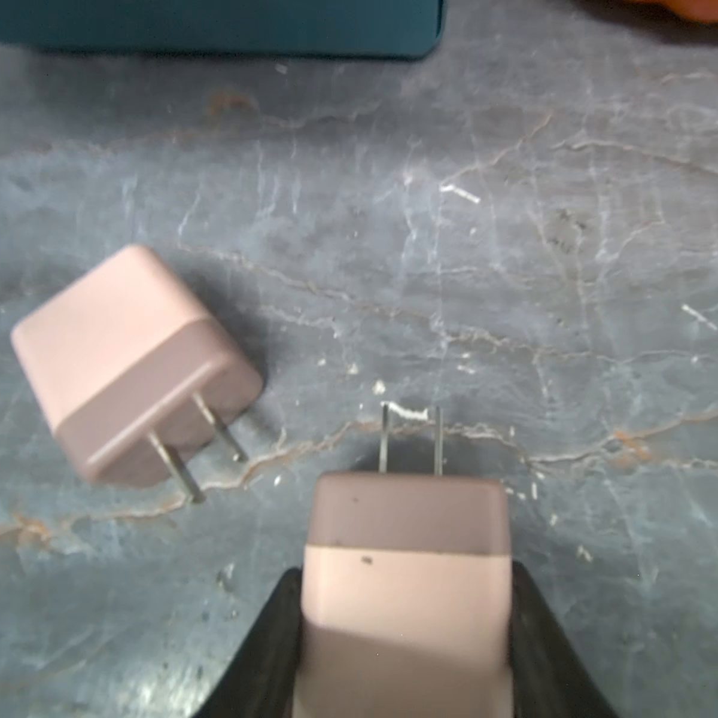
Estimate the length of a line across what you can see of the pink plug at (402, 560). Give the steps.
Physical span ≈ 3.9 cm
Edges: (304, 560), (510, 560)
Span in the image = 510 - 304 = 206 px
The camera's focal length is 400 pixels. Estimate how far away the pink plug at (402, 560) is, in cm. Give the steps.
Depth = focal length * physical span / span in the image = 400 * 3.9 / 206 = 7.6 cm
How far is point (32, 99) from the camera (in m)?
0.161
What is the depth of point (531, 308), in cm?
12.3
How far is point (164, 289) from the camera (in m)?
0.100
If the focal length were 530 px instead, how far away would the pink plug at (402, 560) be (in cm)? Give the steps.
Depth = focal length * physical span / span in the image = 530 * 3.9 / 206 = 10.0 cm
